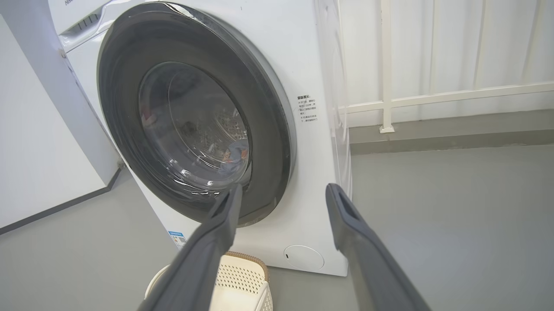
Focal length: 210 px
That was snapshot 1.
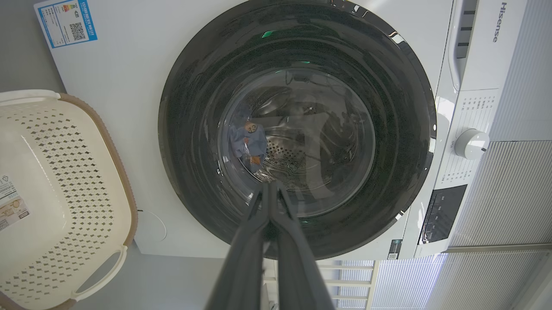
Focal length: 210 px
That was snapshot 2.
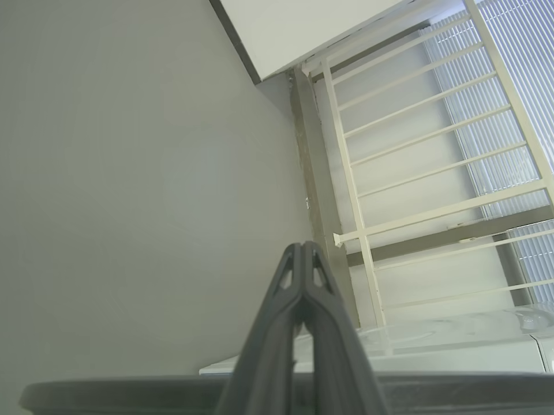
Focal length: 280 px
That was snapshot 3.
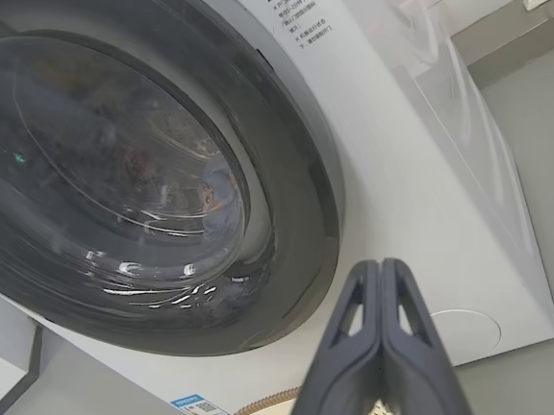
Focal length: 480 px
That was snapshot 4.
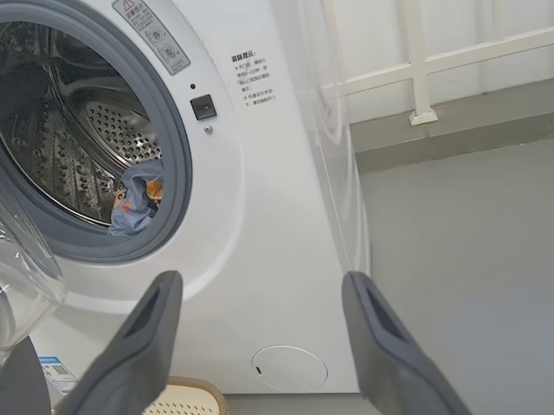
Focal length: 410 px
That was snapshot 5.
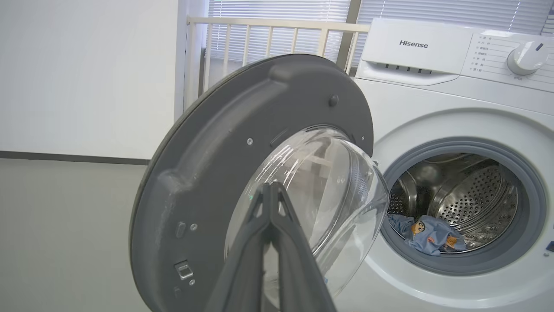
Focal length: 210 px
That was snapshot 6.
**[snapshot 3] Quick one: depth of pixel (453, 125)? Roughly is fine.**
Approximately 105 centimetres.

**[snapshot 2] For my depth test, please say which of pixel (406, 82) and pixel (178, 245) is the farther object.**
Pixel (178, 245).

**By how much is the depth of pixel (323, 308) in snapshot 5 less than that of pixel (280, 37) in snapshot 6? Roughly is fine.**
82 centimetres.

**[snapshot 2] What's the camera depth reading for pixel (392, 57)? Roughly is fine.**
Approximately 28 centimetres.

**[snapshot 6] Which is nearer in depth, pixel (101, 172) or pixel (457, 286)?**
Pixel (457, 286).

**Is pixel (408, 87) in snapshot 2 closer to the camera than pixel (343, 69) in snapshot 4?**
Yep.

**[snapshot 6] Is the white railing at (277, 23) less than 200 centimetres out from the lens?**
Yep.

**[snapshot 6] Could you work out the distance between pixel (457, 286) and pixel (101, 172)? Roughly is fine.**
Approximately 157 centimetres.

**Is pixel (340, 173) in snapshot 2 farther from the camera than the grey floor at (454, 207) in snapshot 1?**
Nope.

